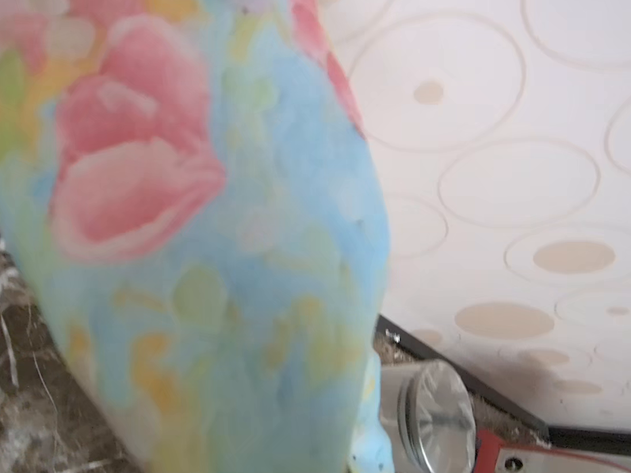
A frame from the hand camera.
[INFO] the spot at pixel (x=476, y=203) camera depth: 336 mm
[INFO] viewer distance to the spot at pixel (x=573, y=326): 484 mm
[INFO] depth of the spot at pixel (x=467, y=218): 354 mm
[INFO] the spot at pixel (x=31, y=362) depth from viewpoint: 236 mm
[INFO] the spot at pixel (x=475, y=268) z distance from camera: 421 mm
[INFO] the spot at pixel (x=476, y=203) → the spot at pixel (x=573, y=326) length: 246 mm
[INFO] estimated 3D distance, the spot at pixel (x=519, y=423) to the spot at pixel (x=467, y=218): 511 mm
